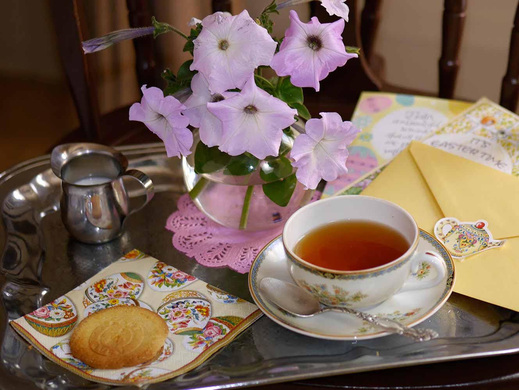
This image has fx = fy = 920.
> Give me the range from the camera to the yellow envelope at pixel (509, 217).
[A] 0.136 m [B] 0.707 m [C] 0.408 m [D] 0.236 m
B
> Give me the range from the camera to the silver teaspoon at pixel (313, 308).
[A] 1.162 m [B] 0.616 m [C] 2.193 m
B
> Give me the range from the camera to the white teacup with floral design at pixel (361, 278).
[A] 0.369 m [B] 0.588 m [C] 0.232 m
B
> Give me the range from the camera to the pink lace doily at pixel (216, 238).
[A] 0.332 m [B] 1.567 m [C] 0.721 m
C
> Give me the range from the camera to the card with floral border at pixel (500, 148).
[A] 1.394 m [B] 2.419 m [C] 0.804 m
C
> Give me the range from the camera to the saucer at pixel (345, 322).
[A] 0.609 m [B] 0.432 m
A
